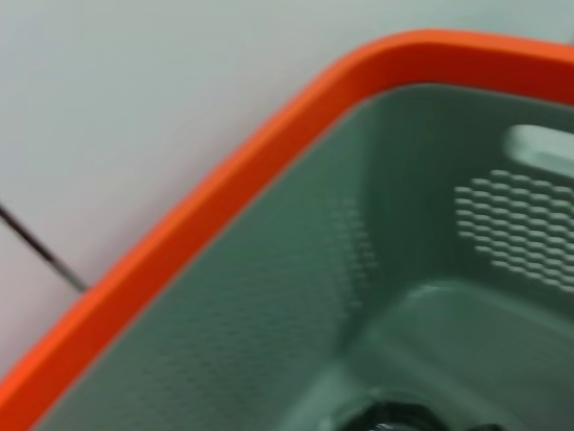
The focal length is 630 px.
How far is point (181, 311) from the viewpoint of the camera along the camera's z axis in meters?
0.282

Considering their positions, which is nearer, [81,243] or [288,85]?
[81,243]

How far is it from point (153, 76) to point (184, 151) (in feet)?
0.130

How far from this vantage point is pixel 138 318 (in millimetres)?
267

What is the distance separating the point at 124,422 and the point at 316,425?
139mm

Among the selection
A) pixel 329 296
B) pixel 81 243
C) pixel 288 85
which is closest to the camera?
pixel 81 243

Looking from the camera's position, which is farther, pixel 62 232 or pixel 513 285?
pixel 513 285

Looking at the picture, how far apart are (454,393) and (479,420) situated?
0.020 metres

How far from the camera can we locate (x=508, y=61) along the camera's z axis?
0.261 m

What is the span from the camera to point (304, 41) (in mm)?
308

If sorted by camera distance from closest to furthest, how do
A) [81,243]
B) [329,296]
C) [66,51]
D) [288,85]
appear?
[66,51] → [81,243] → [288,85] → [329,296]

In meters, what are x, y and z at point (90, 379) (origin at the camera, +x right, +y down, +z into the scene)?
(-0.081, 0.067, 0.262)

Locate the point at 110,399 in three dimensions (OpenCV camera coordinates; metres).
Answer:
(-0.076, 0.080, 0.275)

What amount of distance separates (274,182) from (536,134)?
12.5 cm

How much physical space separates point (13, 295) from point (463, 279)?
0.267m

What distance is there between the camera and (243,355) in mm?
331

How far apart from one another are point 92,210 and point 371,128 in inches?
5.33

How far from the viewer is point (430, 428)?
1.082 feet

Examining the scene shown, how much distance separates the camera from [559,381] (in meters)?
0.361

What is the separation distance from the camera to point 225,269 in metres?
0.291

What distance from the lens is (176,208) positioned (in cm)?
26.4

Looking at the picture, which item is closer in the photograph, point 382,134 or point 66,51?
point 66,51

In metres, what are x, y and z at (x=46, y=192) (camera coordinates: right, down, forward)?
(-0.094, -0.009, 0.250)
